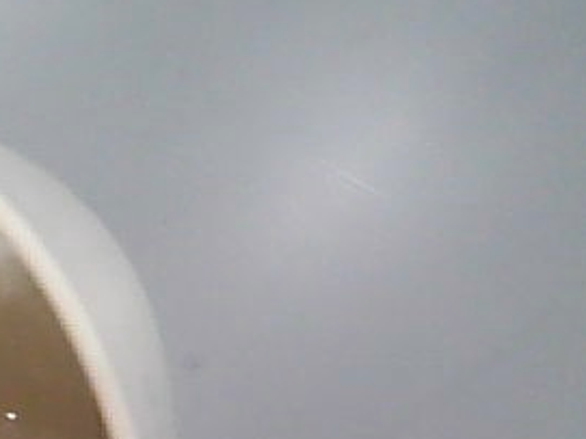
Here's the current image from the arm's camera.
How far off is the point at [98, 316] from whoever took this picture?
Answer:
roughly 12.6 centimetres
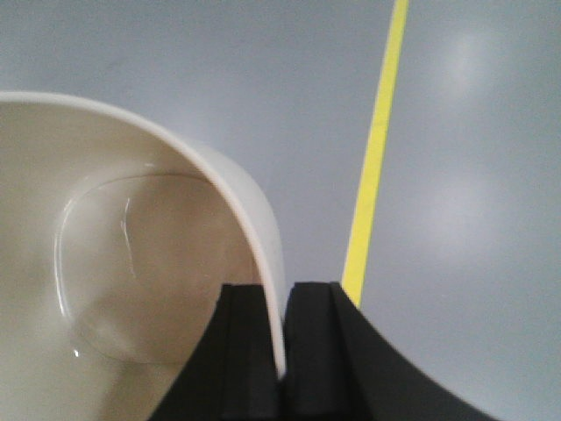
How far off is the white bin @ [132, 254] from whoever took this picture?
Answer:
roughly 21.4 centimetres
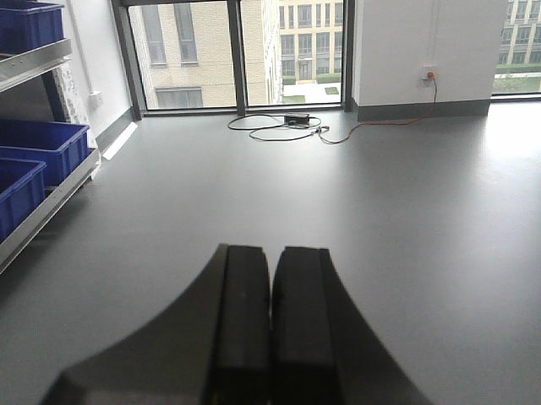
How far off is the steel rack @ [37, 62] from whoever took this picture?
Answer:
roughly 165.3 centimetres
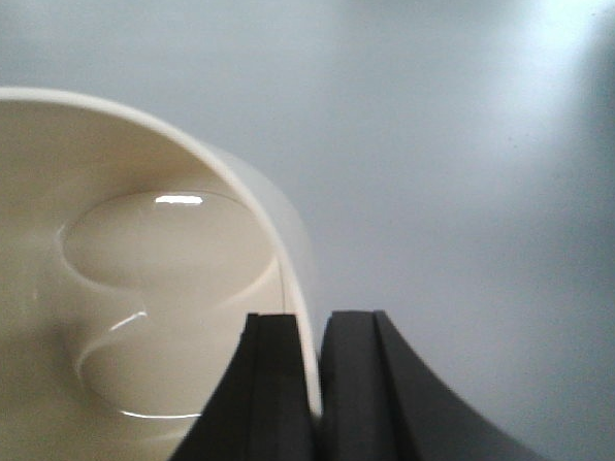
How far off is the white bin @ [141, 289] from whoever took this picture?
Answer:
roughly 20.3 centimetres
